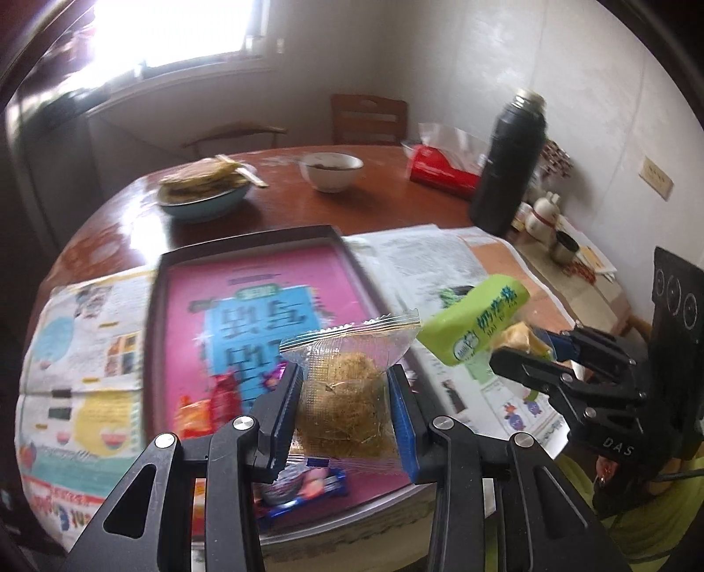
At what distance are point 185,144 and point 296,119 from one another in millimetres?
554

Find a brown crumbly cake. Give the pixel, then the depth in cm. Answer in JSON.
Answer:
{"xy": [348, 396], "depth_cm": 9.9}

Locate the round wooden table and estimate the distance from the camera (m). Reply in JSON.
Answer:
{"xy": [387, 197], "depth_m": 0.504}

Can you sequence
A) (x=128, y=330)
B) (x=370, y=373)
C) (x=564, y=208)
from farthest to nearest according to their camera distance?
(x=564, y=208) > (x=128, y=330) > (x=370, y=373)

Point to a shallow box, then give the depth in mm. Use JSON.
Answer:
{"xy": [246, 264], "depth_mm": 308}

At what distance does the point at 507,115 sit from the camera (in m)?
0.32

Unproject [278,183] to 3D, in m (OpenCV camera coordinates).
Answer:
(-0.139, -0.239, 0.505)

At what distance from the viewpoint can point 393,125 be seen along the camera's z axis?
3.767ft

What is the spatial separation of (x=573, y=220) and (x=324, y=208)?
2.702 ft

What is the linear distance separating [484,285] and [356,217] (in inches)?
12.16

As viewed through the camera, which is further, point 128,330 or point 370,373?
point 128,330

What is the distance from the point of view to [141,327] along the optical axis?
0.799 feet

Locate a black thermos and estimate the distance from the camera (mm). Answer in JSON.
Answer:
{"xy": [506, 162], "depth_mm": 370}

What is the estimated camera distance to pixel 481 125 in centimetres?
81.9

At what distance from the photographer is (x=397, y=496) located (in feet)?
0.50

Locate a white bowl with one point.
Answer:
(330, 170)

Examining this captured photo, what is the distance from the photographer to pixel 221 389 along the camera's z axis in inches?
6.69

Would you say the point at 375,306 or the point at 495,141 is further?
the point at 495,141

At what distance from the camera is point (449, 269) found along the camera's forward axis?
369 mm

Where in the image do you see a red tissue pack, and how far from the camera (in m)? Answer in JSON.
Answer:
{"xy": [440, 172], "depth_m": 0.539}

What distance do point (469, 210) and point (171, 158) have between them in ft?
4.14

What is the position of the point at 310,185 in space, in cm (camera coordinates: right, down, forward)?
(-7.2, -23.2, 50.9)

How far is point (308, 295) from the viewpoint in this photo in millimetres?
290
